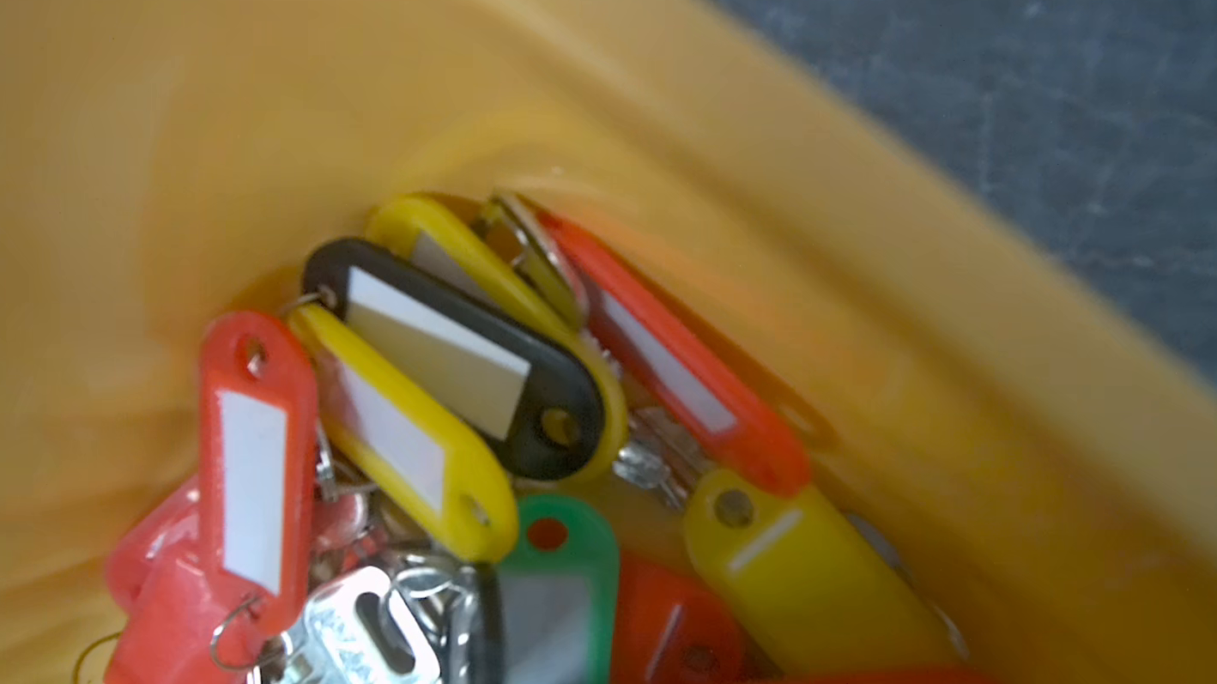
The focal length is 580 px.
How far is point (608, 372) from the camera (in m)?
0.082
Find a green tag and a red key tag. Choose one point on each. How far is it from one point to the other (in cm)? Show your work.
Green tag: at (557, 575), depth ≈ 8.5 cm
Red key tag: at (259, 403), depth ≈ 8.3 cm
Difference in the image plane ≈ 4.9 cm
Depth difference = 8.5 - 8.3 = 0.2 cm
Total distance = sqrt(difference in the image plane^2 + depth difference^2) = sqrt(4.9^2 + 0.2^2) = 4.9 cm
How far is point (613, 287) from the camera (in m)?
0.083
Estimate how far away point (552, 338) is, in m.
0.081
